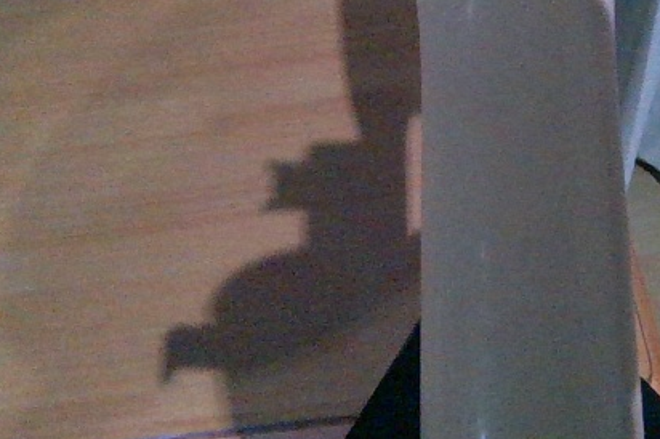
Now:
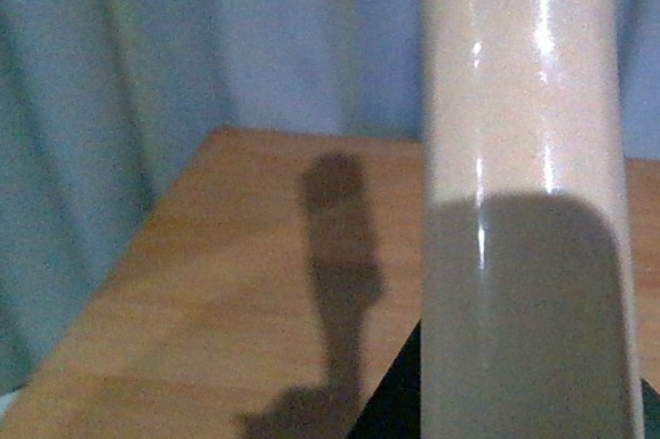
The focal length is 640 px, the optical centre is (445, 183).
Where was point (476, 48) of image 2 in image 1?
moved
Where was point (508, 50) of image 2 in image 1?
moved
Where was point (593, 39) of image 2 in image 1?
moved
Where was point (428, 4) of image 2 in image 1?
moved
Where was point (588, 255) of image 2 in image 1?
moved
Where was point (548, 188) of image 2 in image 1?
moved
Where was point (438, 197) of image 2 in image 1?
moved
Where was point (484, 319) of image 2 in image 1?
moved
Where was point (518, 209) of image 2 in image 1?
moved
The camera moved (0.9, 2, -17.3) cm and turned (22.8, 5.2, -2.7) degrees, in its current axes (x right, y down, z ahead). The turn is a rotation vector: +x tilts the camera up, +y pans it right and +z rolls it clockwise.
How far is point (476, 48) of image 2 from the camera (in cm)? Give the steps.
Match in image 1: it moved, so can't triangulate
Depth by eye ≈ 7.6 cm
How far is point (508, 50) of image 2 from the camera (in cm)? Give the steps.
Match in image 1: it moved, so can't triangulate
Depth by eye ≈ 7.5 cm
